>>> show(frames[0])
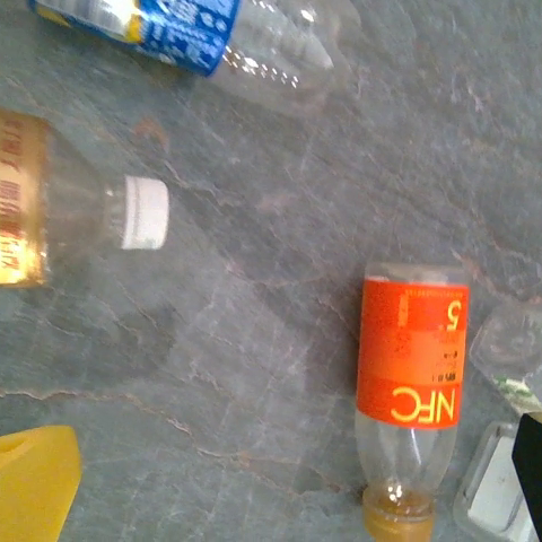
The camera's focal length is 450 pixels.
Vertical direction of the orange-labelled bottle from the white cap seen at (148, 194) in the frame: down
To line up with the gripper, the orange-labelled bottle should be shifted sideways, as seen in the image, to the left.
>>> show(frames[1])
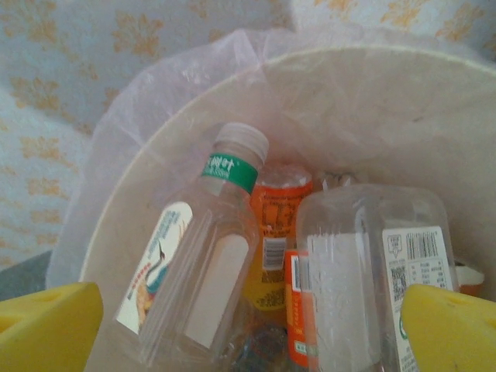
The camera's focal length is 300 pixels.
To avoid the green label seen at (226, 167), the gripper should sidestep right.
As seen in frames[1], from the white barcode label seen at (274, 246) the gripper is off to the left.
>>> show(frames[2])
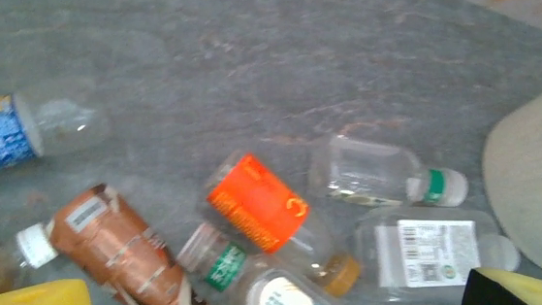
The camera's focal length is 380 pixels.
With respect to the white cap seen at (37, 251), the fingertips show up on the right side of the frame.
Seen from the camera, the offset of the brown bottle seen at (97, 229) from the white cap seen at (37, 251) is 4.5 cm to the right, 1.6 cm up and 0.1 cm forward.
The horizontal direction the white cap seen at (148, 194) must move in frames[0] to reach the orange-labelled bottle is right.
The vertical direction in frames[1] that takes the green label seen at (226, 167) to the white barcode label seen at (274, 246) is down.
